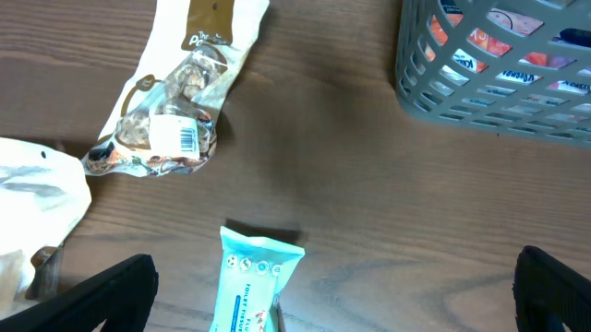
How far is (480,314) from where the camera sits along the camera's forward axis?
0.08 m

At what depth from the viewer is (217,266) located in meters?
0.30

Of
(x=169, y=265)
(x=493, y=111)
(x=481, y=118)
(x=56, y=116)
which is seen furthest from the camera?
(x=56, y=116)

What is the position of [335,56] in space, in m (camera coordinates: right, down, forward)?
(0.044, -0.128, 0.349)

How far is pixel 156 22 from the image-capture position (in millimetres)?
353

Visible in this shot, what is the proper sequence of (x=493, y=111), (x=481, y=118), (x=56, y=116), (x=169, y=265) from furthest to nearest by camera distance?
(x=56, y=116), (x=169, y=265), (x=481, y=118), (x=493, y=111)

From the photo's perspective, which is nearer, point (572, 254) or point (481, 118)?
point (481, 118)

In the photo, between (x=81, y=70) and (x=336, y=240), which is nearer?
(x=336, y=240)

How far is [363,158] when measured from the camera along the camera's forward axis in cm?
32.6

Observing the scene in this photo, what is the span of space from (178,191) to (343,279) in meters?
0.19

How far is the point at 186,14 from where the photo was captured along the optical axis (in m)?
0.34

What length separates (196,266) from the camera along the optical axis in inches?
11.92

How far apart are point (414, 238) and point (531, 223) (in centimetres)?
12.7

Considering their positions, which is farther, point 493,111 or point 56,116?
point 56,116

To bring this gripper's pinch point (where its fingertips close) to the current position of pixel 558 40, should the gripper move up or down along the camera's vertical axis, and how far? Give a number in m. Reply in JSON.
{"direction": "up", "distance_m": 0.099}

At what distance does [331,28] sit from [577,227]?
346 mm

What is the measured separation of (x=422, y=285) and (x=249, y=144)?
231 millimetres

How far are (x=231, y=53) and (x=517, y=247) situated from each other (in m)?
0.36

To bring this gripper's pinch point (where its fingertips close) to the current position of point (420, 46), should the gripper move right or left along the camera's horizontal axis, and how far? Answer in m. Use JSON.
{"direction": "right", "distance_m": 0.095}

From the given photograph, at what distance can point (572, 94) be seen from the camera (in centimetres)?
19.9

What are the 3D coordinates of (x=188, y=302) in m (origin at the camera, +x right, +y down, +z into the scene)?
(-0.109, 0.135, 0.296)

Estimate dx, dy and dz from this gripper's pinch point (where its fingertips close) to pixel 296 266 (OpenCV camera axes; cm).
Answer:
(0.0, 6.7, 20.8)

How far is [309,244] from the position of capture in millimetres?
308

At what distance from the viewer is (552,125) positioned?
0.883 ft

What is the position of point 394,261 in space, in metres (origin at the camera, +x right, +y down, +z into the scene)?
(0.099, 0.097, 0.305)

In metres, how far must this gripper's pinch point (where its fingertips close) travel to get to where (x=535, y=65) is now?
0.19

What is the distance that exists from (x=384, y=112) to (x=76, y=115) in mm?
346
